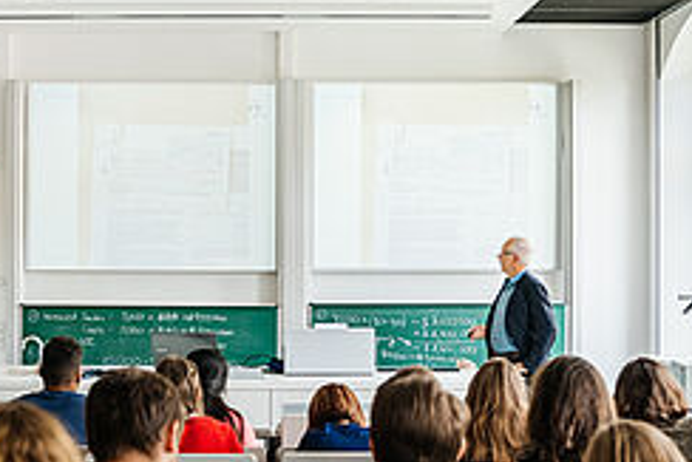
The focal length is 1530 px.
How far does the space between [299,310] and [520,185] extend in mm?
1748

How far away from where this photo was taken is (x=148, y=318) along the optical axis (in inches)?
416

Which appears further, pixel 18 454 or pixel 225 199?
pixel 225 199

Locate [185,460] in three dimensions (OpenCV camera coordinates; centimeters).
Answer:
(-44, 64, 424)

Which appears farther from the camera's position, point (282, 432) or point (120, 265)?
point (120, 265)

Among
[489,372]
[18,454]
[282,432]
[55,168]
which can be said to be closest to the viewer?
[18,454]

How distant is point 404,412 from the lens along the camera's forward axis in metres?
3.26

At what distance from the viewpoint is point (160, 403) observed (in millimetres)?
3115

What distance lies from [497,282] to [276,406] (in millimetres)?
2339

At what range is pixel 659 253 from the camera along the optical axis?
34.7 feet

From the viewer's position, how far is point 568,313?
10.7 m

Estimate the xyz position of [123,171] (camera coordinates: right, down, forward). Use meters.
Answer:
(-1.53, -0.41, 10.46)

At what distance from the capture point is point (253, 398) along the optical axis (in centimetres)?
899

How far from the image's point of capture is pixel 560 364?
4.54 m

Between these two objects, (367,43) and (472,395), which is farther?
(367,43)

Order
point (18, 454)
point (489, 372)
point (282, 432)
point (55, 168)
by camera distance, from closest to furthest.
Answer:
point (18, 454) < point (489, 372) < point (282, 432) < point (55, 168)

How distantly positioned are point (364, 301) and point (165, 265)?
1396mm

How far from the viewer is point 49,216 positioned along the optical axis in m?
10.5

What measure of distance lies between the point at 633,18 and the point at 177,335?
422 centimetres

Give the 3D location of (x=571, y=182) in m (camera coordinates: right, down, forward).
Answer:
(1.52, -0.33, 10.59)

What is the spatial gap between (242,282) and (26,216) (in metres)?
1.56

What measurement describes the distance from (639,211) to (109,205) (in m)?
3.66

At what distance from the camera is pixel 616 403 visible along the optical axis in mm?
5331
